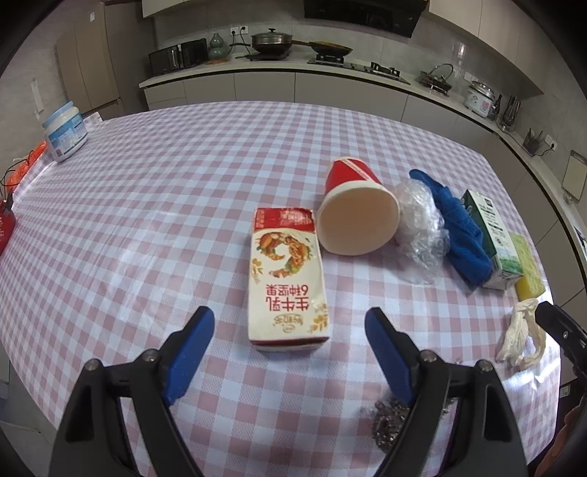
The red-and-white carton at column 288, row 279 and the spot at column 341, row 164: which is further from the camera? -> the spot at column 341, row 164
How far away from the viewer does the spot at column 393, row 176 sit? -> 27.6 cm
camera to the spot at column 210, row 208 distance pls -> 23.1 cm
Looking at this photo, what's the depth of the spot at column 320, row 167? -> 27.6 cm
